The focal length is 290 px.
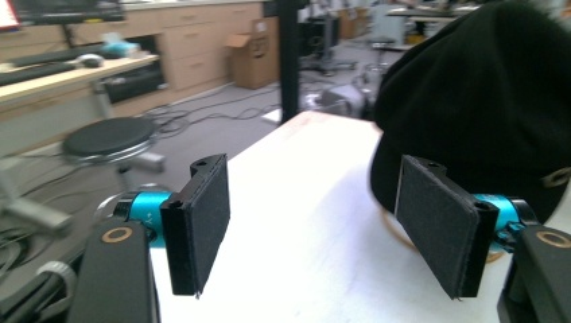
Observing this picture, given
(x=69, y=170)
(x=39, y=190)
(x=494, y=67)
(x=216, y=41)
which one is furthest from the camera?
(x=216, y=41)

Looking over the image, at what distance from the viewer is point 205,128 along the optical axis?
2.201m

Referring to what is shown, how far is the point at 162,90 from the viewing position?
260.5cm

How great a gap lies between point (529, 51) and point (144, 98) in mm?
2695

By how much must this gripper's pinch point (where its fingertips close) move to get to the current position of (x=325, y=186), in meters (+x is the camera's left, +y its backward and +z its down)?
(-0.054, -0.360, 0.033)

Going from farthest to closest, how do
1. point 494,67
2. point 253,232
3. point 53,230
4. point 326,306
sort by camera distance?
point 53,230
point 253,232
point 326,306
point 494,67

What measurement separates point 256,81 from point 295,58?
165.1 cm

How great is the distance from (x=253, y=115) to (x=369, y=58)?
214.5cm

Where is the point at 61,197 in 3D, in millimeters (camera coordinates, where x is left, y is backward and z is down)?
(1155, -1492, 185)

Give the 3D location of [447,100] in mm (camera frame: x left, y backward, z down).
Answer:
(-136, -245, -52)

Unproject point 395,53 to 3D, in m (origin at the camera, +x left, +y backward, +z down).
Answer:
(-1.517, -4.035, -1.501)

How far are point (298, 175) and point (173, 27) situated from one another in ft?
8.303

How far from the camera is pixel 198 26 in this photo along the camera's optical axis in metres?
2.696

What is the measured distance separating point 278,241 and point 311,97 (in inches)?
87.95

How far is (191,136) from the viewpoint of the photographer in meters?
2.086

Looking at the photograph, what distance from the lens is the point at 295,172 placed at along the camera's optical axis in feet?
1.672

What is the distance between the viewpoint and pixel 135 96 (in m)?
2.433

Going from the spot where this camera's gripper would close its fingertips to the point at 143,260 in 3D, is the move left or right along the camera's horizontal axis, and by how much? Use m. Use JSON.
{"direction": "left", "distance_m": 0.038}

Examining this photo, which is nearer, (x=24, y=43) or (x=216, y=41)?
(x=24, y=43)

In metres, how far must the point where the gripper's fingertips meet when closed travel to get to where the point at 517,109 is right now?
0.218

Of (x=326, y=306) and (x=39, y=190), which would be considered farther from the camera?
(x=39, y=190)

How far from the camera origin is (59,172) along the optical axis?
1694 millimetres

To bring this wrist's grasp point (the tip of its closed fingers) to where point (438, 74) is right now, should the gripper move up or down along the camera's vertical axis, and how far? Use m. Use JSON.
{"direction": "up", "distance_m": 0.082}

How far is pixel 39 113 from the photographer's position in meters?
1.410

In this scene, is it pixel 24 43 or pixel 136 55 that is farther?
pixel 24 43

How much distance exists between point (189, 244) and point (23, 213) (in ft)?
5.538

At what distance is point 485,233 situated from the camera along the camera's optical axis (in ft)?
0.224
